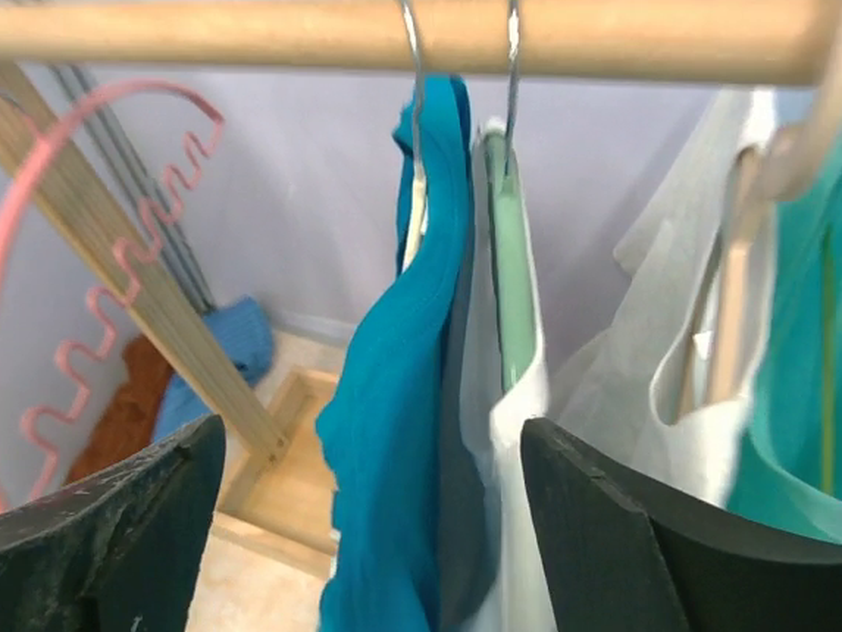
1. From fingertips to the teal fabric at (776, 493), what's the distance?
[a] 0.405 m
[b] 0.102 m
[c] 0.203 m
[c] 0.203 m
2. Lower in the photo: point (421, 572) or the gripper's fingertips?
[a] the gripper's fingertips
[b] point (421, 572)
[b] point (421, 572)
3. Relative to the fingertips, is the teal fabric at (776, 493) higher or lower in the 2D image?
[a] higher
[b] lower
[b] lower
